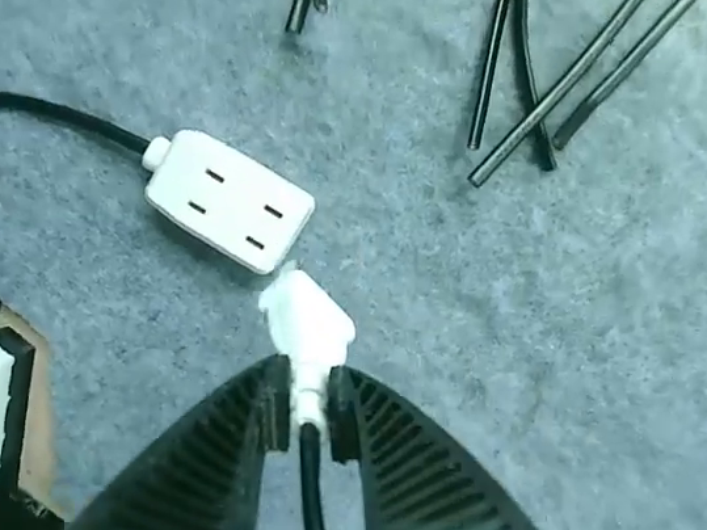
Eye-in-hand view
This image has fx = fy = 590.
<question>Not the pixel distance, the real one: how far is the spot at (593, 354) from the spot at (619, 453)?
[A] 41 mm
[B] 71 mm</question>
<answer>A</answer>
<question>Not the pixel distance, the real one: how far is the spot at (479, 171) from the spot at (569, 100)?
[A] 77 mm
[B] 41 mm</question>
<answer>B</answer>
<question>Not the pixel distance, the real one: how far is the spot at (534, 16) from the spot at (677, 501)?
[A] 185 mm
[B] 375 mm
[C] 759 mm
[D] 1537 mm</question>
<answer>A</answer>
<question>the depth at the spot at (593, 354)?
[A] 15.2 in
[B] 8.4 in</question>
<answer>B</answer>
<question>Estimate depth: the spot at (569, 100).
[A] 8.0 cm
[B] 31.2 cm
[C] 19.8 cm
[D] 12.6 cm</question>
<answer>C</answer>
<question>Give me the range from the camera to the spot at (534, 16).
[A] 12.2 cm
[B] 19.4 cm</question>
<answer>B</answer>
